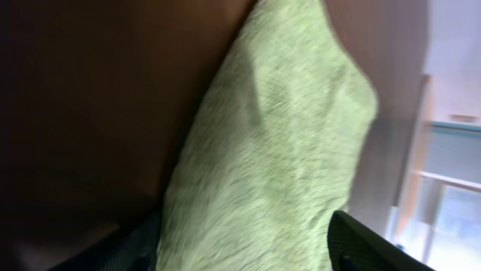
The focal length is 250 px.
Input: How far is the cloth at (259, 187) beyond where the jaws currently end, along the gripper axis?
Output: 5cm
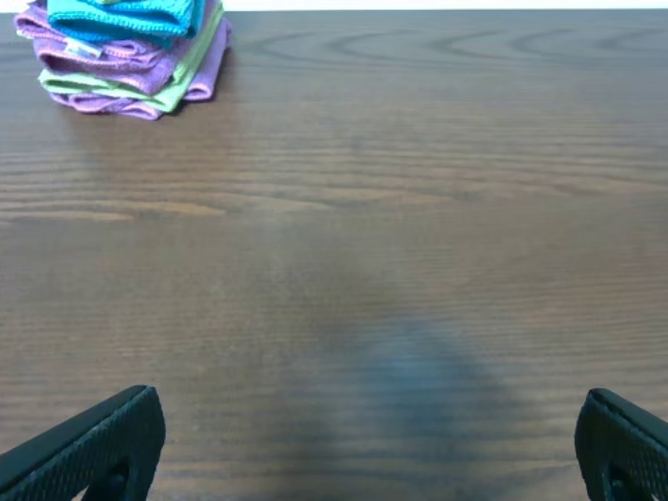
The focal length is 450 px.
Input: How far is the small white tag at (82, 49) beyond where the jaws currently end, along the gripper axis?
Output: 28cm
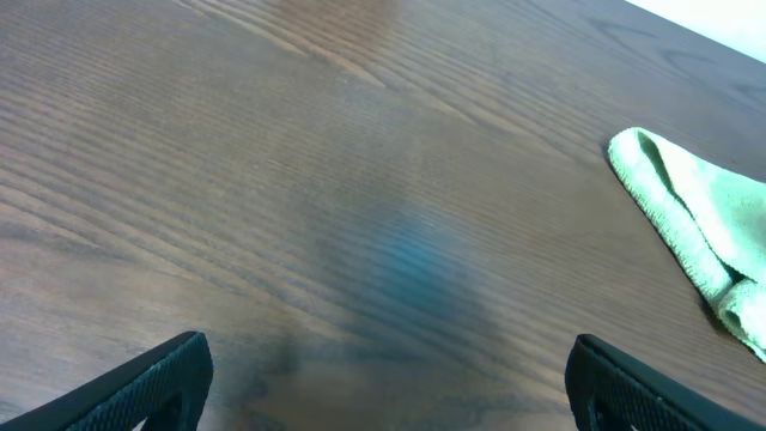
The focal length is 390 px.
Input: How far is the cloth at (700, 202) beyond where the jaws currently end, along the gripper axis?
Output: 21cm
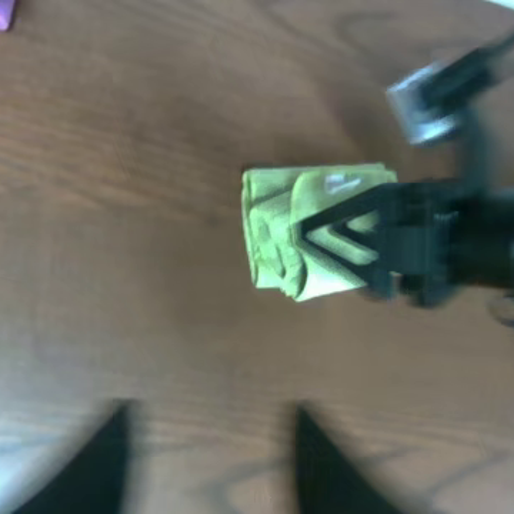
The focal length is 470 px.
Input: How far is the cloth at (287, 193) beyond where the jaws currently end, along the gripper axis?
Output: 30cm
